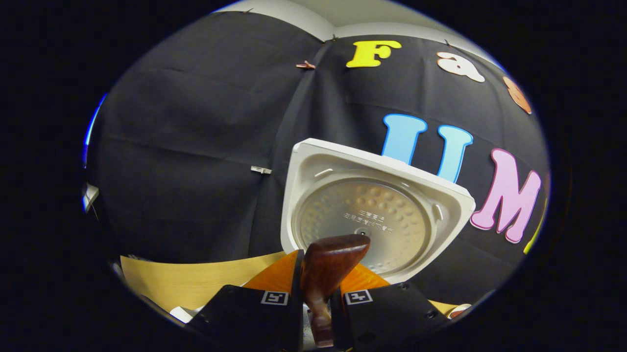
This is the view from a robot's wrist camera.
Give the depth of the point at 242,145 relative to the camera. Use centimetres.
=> 72.0 centimetres
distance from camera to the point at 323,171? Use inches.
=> 7.1 inches
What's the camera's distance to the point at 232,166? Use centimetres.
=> 72.4 centimetres
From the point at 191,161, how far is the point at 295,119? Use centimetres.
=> 62.7 centimetres
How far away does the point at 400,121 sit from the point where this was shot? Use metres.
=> 0.460 metres
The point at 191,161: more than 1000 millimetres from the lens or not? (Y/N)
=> N
